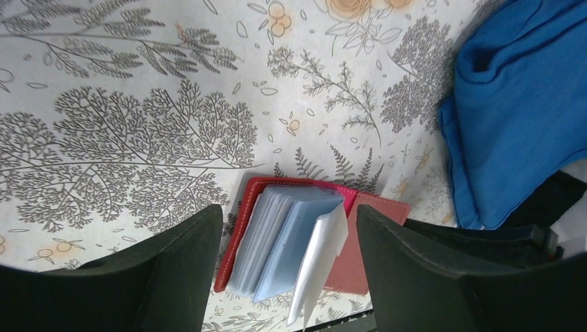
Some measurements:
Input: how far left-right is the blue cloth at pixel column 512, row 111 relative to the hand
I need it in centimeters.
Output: 20.5 centimeters right.
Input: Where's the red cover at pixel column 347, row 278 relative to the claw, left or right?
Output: Right, that's it.
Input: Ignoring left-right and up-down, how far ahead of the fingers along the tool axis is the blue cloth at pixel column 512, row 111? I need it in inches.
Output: 5.4 inches from the fingertips.
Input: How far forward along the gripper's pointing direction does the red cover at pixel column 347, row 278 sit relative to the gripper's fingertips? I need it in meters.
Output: The red cover at pixel column 347, row 278 is 0.021 meters ahead.
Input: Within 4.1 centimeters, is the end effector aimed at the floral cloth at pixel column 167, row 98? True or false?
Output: false
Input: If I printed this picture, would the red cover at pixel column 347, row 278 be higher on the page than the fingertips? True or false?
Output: False.
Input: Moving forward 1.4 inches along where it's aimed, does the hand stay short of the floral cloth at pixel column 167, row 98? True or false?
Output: true
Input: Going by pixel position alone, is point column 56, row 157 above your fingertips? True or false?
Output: True.
